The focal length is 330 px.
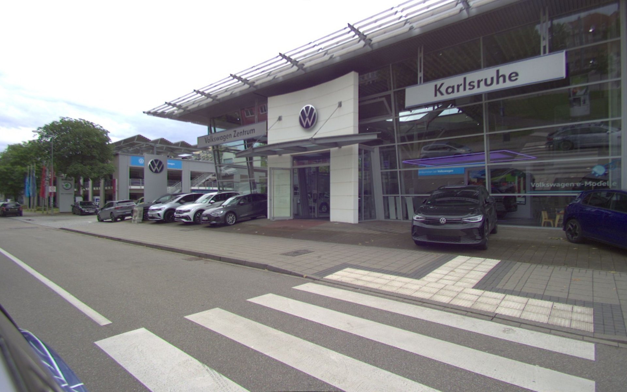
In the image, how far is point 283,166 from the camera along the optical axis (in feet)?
53.1

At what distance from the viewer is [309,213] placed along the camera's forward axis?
18.5 meters

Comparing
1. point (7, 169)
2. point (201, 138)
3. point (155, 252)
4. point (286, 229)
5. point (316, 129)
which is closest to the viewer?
point (155, 252)

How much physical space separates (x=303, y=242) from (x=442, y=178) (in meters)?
23.4

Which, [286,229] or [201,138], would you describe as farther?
[201,138]

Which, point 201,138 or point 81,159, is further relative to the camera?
point 81,159

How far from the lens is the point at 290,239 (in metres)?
11.7

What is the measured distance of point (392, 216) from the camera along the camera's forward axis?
50.1ft

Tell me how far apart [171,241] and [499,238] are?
1110 centimetres

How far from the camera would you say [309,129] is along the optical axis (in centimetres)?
1516

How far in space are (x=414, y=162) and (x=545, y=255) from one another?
12.4m

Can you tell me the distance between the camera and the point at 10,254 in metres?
9.48

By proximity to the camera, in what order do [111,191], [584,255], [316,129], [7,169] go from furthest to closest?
1. [7,169]
2. [111,191]
3. [316,129]
4. [584,255]

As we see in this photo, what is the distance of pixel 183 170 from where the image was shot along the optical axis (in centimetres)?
4810

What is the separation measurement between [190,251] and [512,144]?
28.4m

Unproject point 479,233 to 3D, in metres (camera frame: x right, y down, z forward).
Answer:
(4.20, 0.93, 8.02)

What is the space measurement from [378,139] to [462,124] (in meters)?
15.9

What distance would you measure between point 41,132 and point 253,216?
33.4m

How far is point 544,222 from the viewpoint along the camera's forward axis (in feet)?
36.8

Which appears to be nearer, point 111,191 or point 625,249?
point 625,249

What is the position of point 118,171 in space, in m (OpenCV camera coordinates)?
(-24.30, -2.89, 41.59)

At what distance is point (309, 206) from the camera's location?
60.7 feet

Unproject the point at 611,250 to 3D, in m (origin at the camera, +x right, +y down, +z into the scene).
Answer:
(7.17, 1.27, 7.71)
